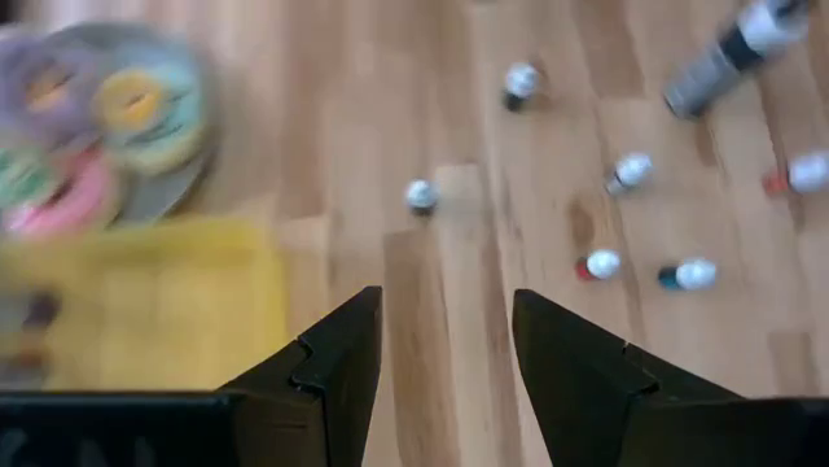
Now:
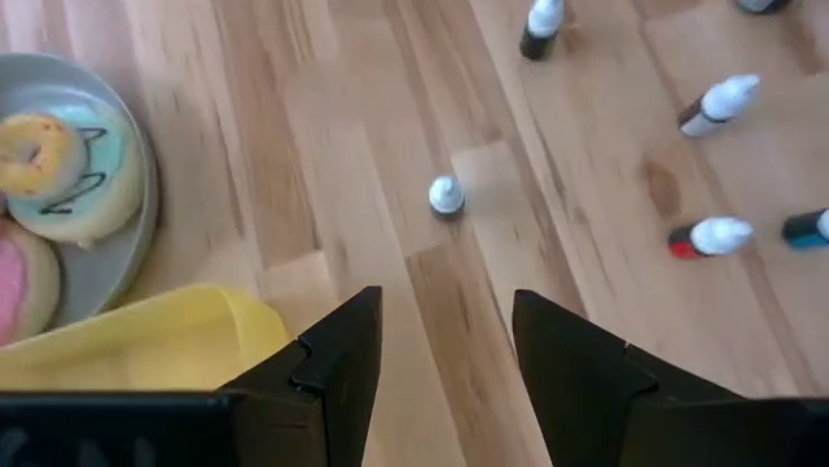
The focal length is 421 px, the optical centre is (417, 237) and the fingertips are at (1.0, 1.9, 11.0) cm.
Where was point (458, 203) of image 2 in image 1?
[430, 202]
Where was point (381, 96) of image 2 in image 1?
[393, 111]
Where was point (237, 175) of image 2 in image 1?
[275, 148]
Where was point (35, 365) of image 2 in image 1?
[91, 261]
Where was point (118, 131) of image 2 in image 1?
[195, 98]
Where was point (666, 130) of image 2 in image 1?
[594, 183]
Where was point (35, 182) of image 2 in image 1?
[129, 120]
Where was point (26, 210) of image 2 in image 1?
[116, 139]
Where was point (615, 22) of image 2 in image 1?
[578, 96]
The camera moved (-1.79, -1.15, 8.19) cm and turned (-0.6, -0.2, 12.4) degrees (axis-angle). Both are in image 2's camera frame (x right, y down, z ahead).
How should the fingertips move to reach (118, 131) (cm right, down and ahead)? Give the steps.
Match in image 1: (195, 98)
Lens distortion: small
With the camera's turn undone = (195, 98) rotated by (0.6, 0.2, -12.4) degrees = (171, 144)
Disparity in x = 171 - 118 = 53 px
Pixels from centre = 171 - 417 = -246 px
Depth = (focal length * move right - pixels from centre * move ahead) / disparity = (421 * (-1.79) - (-246) * 8.19) / 53 = (-753.59 - (-2014.74)) / 53 = 1261.15 / 53 = 23.8 cm
Right of the camera ≈ -17.2 cm
Down from the camera ≈ -6.0 cm
From the fingertips = (right, down, depth) - fingertips = (-17.2, -6.0, 23.8) - (1.0, 1.9, 11.0) = (-18.2, -7.9, 12.8) cm
Would closing now pinch that exact spot? no
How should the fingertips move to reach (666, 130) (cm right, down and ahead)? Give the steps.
Match in image 1: (594, 183)
Lens distortion: small
With the camera's turn undone = (594, 183) rotated by (0.6, 0.2, -12.4) degrees = (580, 141)
Disparity in x = 580 - 666 = -86 px
Pixels from centre = 580 - 417 = 163 px
Depth = (focal length * move right - pixels from centre * move ahead) / disparity = (421 * (-1.79) - 163 * 8.19) / (-86) = (-753.59 - 1334.97) / (-86) = -2088.56 / (-86) = 24.3 cm
Right of the camera ≈ 14.6 cm
Down from the camera ≈ -6.2 cm
From the fingertips = (right, down, depth) - fingertips = (14.6, -6.2, 24.3) - (1.0, 1.9, 11.0) = (13.6, -8.1, 13.3) cm
Would closing now pinch that exact spot? no
